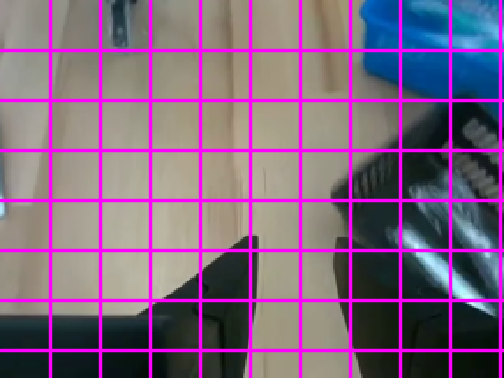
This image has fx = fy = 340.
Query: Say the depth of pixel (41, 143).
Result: about 0.255 m
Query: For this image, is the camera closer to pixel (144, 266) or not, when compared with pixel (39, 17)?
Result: yep
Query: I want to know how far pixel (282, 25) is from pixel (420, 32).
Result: about 0.118 m
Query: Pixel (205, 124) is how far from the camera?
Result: about 0.255 m
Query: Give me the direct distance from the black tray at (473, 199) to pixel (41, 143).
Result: about 0.306 m
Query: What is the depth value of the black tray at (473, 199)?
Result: about 0.221 m
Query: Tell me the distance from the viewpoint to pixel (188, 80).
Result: about 0.268 m
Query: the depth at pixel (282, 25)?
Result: about 0.283 m
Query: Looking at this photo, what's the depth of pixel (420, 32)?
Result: about 0.206 m
